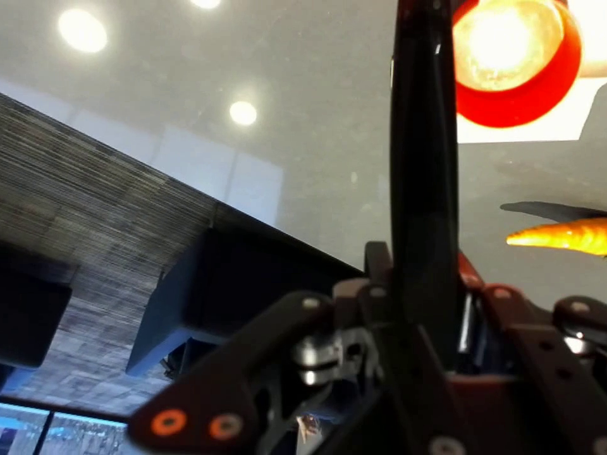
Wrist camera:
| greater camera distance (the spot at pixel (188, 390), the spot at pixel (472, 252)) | the spot at pixel (472, 252) |
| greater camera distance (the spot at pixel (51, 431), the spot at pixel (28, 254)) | the spot at pixel (51, 431) |
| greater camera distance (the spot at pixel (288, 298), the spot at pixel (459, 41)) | the spot at pixel (459, 41) |
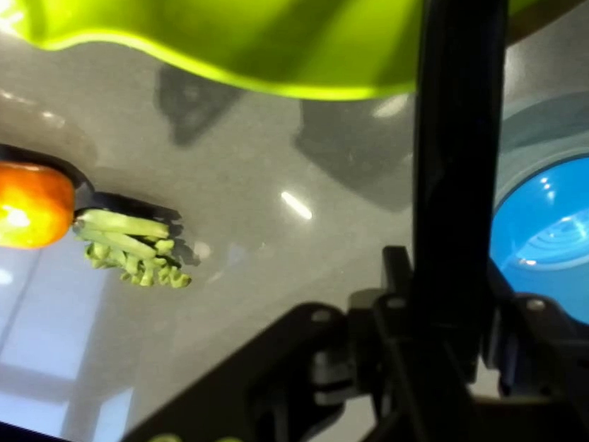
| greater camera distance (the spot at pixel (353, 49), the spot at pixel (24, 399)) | the spot at pixel (24, 399) |
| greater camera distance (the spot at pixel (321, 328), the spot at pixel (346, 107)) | the spot at pixel (346, 107) |
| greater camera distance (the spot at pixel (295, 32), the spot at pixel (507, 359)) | the spot at pixel (295, 32) |
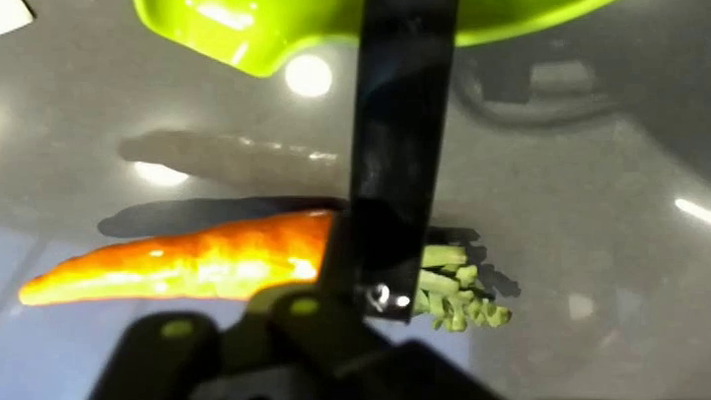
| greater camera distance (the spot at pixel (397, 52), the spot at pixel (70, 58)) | the spot at pixel (70, 58) |
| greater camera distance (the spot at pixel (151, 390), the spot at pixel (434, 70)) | the spot at pixel (434, 70) |
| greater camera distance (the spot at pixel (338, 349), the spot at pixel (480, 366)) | the spot at pixel (480, 366) |
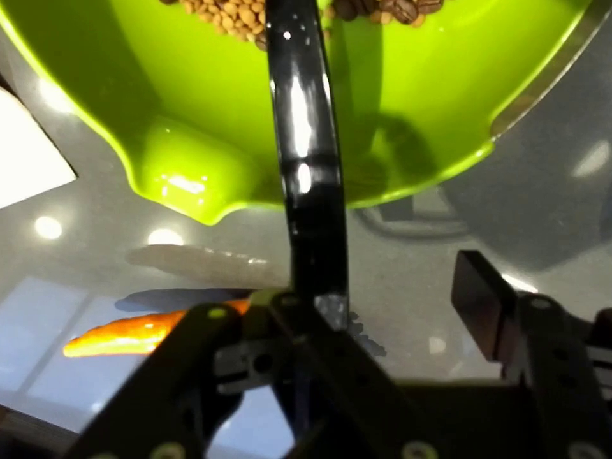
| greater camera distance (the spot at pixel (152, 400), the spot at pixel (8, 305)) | the spot at pixel (8, 305) |
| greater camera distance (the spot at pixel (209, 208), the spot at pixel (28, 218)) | the spot at pixel (28, 218) |
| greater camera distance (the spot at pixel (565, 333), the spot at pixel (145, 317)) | the spot at pixel (145, 317) |
